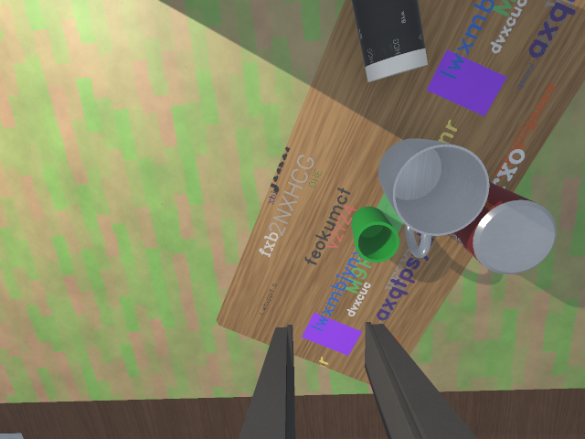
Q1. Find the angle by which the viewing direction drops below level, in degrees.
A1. Roughly 72°

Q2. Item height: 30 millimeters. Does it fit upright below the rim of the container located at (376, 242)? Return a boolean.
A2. True

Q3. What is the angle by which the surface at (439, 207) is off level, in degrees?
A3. Roughly 87°

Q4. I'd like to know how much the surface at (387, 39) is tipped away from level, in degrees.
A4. Roughly 19°

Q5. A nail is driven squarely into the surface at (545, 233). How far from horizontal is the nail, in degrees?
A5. Roughly 90°

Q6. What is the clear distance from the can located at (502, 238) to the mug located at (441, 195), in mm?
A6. Roughly 7 millimeters

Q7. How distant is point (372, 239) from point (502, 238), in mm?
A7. Roughly 148 millimeters

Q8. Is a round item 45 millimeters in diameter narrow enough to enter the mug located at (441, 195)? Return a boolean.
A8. True

